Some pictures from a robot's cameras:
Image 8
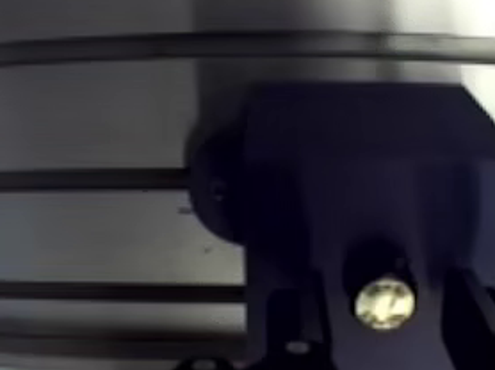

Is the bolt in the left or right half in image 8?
right
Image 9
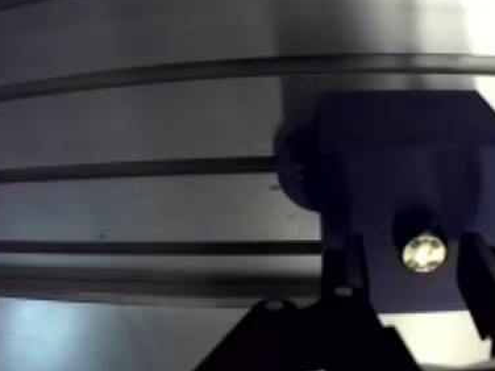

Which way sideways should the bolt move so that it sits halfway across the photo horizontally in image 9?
left
